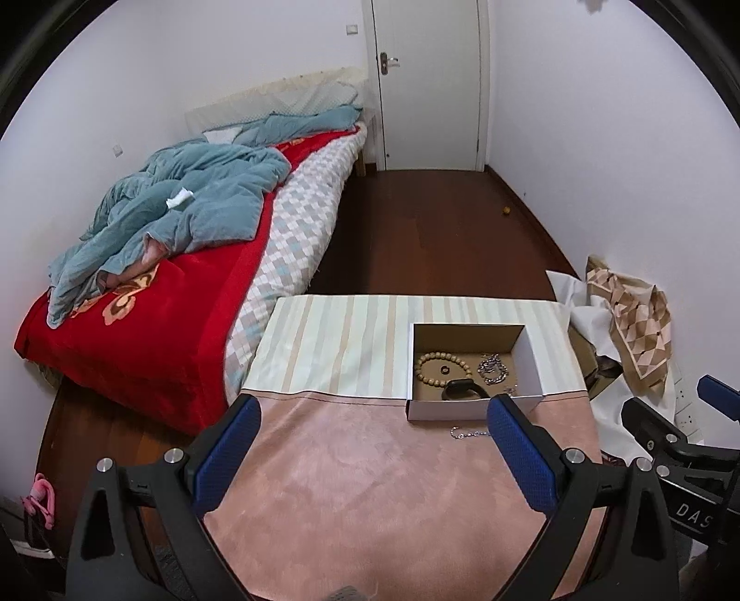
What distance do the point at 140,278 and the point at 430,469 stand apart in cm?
83.5

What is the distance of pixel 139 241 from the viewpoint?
0.598 meters

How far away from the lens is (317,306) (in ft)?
1.724

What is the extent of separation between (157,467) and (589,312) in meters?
0.996

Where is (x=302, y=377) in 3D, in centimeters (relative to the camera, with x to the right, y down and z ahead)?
(-10.8, 9.8, 42.4)

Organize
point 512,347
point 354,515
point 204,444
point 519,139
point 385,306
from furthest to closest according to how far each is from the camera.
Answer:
point 519,139 > point 385,306 > point 512,347 > point 354,515 > point 204,444

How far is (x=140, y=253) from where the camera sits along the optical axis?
574mm

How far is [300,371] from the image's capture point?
0.433 m

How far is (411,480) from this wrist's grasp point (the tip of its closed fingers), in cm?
25.5

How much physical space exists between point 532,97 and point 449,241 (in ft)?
3.439

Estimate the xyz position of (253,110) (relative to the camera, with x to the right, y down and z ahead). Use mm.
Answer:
(-907, -1554, 1615)

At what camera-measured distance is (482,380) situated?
39.7 centimetres

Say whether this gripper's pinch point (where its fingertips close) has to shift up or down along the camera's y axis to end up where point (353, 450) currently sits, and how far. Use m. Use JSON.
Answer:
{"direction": "down", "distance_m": 0.145}

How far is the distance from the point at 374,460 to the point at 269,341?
27.1 centimetres

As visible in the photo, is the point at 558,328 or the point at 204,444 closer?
the point at 204,444

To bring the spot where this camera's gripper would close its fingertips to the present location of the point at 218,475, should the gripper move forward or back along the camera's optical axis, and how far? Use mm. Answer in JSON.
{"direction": "back", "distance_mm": 62}

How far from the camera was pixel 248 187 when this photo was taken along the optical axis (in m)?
0.681

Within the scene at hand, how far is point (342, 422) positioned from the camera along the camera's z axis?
372mm

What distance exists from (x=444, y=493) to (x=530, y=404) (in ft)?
0.518

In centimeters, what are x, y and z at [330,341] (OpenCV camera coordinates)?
(-6.9, 4.6, 46.9)

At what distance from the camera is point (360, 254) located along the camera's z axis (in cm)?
136.2

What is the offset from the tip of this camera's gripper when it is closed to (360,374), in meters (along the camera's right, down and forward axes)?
(-0.017, 0.056, 0.291)

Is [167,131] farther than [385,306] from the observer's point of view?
Yes

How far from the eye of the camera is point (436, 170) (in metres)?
2.131

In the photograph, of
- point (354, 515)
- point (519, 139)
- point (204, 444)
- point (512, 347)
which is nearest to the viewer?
point (204, 444)

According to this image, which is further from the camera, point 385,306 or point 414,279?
point 414,279

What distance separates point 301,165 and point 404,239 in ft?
2.113
